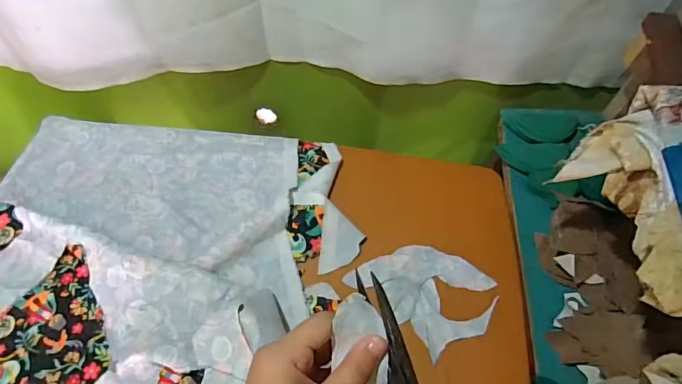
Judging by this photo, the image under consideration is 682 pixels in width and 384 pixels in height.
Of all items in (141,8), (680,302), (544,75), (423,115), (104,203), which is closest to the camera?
(680,302)

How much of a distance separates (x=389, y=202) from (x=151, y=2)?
53.5 centimetres

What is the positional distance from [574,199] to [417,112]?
0.401m

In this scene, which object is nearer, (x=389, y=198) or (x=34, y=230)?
(x=34, y=230)

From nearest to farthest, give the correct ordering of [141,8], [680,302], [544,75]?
[680,302]
[141,8]
[544,75]

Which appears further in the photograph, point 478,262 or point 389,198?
point 389,198

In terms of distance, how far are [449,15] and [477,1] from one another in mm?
51

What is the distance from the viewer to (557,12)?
2.390ft

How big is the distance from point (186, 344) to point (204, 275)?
86mm

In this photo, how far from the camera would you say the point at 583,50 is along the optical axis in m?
0.785

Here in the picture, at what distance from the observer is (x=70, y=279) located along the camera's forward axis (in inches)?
22.48

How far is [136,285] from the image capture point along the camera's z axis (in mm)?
551

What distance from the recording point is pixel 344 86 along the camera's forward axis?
1006mm

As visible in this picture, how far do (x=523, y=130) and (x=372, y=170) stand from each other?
0.291 m

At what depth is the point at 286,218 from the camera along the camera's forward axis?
0.608 meters

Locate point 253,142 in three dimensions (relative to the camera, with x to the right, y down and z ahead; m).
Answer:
(-0.137, -0.077, 0.693)

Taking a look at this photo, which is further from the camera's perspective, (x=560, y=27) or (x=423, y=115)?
(x=423, y=115)

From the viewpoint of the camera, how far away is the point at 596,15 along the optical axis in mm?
732

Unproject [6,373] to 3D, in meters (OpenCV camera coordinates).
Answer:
(-0.391, 0.211, 0.509)

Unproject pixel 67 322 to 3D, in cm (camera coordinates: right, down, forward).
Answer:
(-34.0, 16.1, 54.2)

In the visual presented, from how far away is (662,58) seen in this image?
0.636 metres

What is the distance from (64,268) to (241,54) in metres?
0.505

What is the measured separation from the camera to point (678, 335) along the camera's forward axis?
64.0cm
